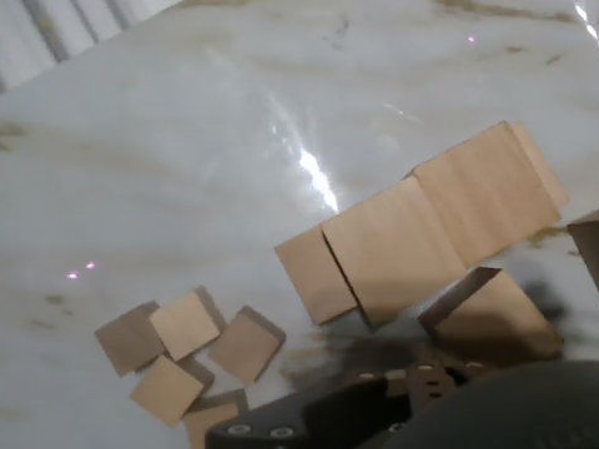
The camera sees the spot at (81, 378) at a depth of 0.346 m.
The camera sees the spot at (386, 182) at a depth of 0.344 m.
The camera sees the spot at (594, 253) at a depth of 0.319 m.
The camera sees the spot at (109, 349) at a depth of 0.318 m.
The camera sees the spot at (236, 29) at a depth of 0.351 m.
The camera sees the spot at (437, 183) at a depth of 0.246 m.
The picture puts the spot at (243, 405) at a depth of 0.325 m.
